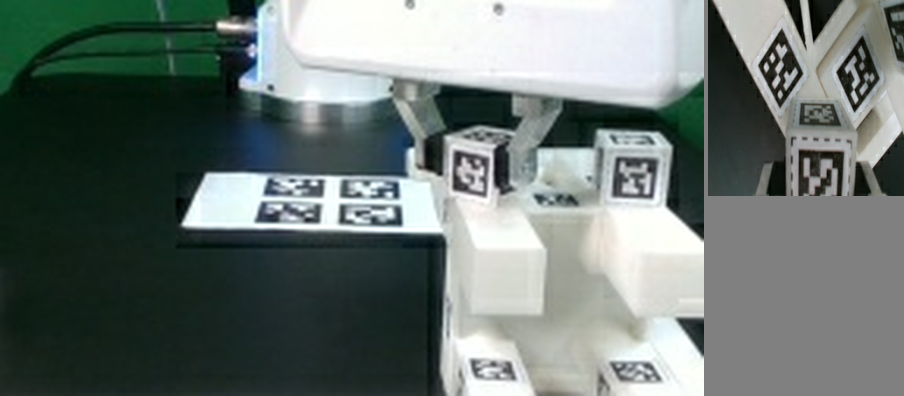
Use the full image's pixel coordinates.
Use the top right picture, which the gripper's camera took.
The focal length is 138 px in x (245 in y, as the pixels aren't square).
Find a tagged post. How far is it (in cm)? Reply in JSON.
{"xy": [818, 140], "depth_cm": 5.7}
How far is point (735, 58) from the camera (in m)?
0.182
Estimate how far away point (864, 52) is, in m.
0.088
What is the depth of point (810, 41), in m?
0.093
